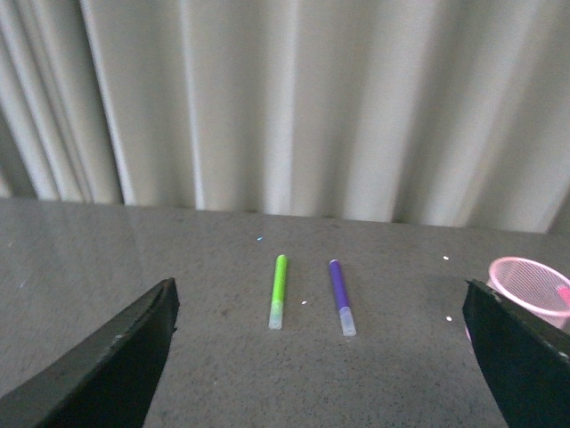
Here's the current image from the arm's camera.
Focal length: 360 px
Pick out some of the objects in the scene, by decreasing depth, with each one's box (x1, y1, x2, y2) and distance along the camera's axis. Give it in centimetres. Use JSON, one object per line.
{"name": "white curtain", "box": [0, 0, 570, 232], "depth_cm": 58.1}
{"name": "green marker", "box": [269, 255, 288, 329], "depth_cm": 44.6}
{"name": "purple marker", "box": [329, 259, 356, 336], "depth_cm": 44.2}
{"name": "pink basket", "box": [488, 257, 570, 328], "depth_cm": 43.1}

